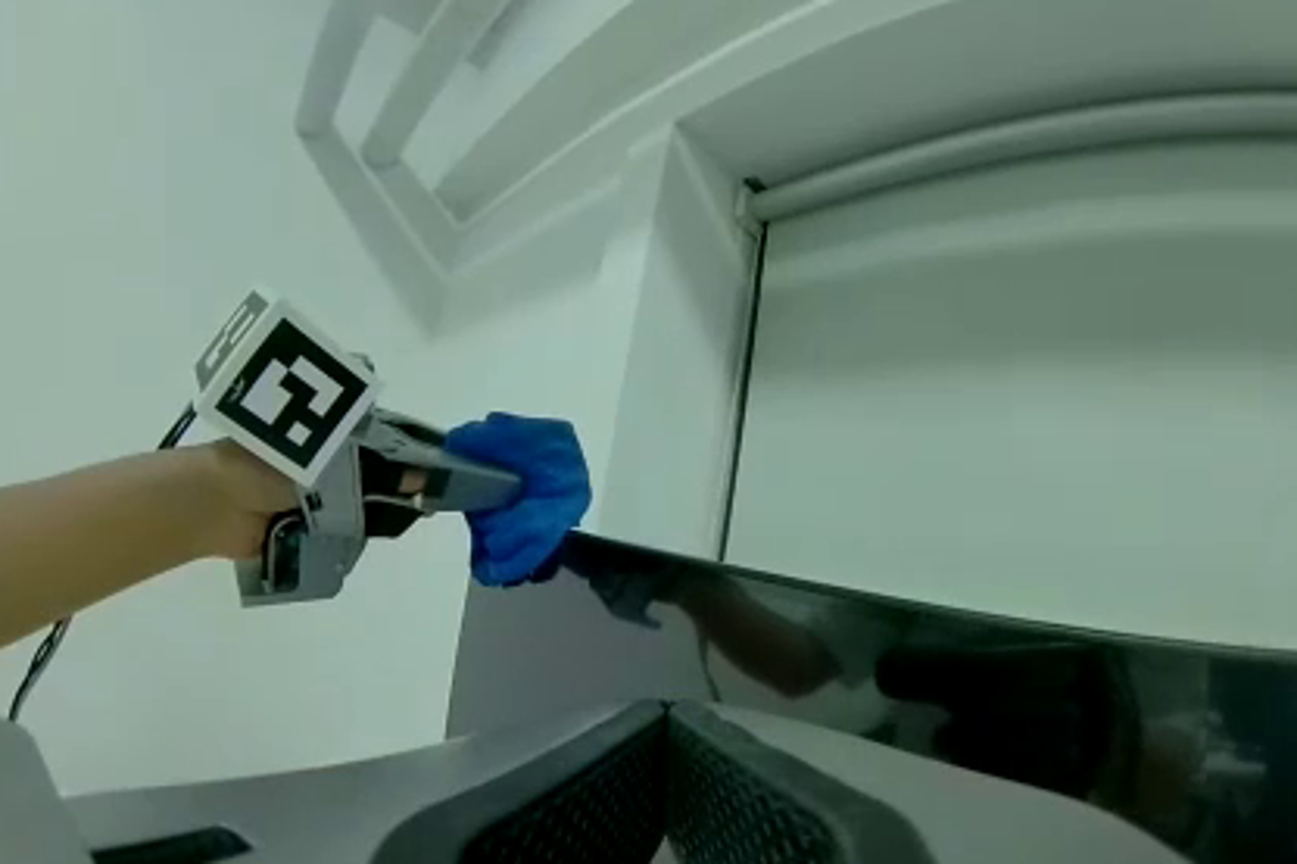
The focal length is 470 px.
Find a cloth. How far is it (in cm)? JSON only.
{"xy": [515, 544], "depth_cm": 30.5}
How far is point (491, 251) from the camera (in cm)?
100.7
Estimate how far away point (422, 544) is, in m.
1.04
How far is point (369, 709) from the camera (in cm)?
94.8
